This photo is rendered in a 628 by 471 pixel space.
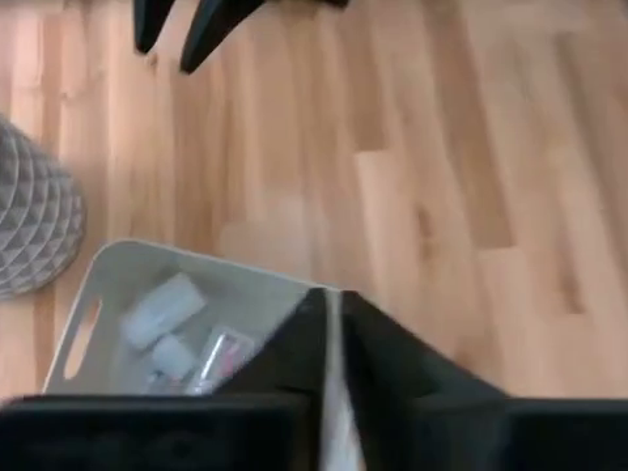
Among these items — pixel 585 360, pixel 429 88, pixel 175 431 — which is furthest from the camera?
pixel 429 88

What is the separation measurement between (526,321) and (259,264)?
0.756 ft

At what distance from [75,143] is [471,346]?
0.39 m

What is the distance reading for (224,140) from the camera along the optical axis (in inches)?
15.09

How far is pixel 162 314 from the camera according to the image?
31.1 cm

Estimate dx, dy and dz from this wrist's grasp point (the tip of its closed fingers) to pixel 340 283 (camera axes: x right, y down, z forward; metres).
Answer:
(0.016, 0.020, 0.249)

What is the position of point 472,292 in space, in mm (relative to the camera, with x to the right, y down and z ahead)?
(134, 48, 364)

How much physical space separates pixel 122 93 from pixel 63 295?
19.0cm

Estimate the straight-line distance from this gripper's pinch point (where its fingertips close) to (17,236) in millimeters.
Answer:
251

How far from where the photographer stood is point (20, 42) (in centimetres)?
39.5

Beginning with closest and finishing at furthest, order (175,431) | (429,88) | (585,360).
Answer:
(175,431) < (585,360) < (429,88)

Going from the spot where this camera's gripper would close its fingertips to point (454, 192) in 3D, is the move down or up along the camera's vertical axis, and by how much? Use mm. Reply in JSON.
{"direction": "up", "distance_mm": 58}

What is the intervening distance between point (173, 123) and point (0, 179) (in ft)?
0.56

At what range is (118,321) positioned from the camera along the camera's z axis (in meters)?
0.33

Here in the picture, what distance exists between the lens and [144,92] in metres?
0.39

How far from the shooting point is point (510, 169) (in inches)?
15.48

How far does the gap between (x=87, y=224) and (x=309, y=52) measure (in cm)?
25.9

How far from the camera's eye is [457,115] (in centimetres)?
40.3

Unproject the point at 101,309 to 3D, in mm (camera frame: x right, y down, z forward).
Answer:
(-158, 55, 307)

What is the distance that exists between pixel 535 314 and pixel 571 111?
0.656ft

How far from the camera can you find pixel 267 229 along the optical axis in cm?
36.6

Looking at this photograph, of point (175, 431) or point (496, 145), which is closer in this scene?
point (175, 431)

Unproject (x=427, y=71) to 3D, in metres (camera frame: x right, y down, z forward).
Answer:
(0.109, -0.158, 0.413)

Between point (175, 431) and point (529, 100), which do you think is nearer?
point (175, 431)

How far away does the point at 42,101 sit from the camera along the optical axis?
1.257ft

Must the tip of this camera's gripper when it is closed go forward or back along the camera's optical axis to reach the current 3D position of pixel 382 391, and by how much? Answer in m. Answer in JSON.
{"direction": "back", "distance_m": 0.043}

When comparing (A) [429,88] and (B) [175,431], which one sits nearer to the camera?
(B) [175,431]
